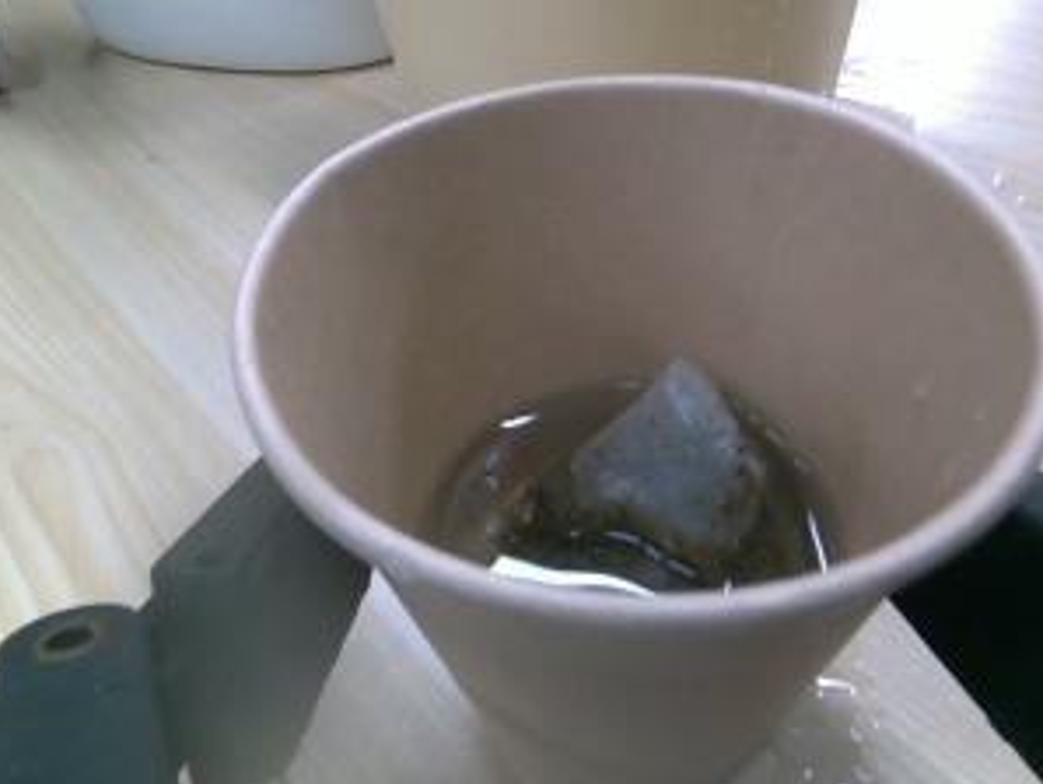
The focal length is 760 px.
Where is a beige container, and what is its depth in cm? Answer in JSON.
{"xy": [470, 43], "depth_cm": 18.8}
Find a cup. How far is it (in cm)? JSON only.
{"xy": [586, 229], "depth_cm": 10.7}
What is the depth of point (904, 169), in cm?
7.4
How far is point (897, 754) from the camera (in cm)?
11.6
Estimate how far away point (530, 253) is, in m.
0.095
